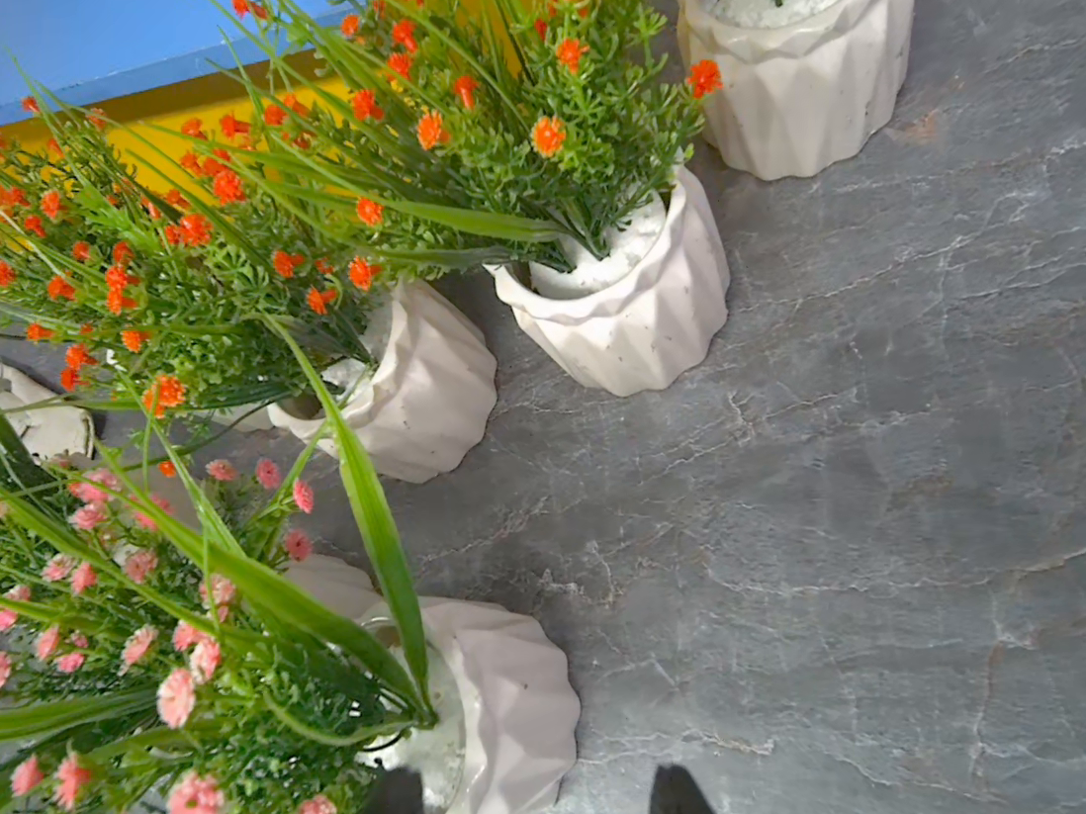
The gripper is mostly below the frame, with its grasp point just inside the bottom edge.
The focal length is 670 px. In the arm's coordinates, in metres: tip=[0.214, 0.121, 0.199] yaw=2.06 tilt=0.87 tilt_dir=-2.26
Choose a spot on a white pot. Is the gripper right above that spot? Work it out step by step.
White pot: at (626, 334)
Spot straight below the gripper: (730, 723)
Error right in the picture ≈ -0.020 m
Error up in the picture ≈ 0.133 m
Picture right, in the arm's axes = (cos(yaw), sin(yaw)) = (cos(2.06), sin(2.06)) = (-0.470, 0.883)
Picture up, in the arm's axes = (-sin(yaw), cos(yaw)) = (-0.883, -0.470)
Move = error right × picture right + error up × picture up = -0.020 × (-0.470, 0.883) + 0.133 × (-0.883, -0.470) = (-0.108, -0.080) m
Target = tip + move = (0.214, 0.121) + (-0.108, -0.080) = (0.106, 0.041) m
Length of the move = √((-0.108)² + (-0.080)²) = 0.134 m
Lined up (within 0.02 m)? 0.134 ≥ 0.02, so no
